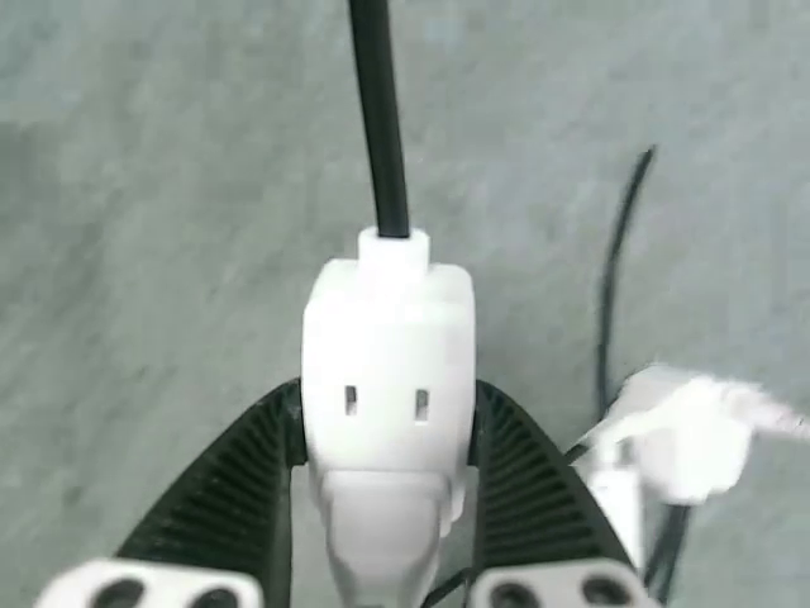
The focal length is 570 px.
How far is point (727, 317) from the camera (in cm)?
27.3
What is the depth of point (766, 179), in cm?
27.2
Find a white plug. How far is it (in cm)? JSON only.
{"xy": [389, 317], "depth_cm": 11.1}
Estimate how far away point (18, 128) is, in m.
0.168
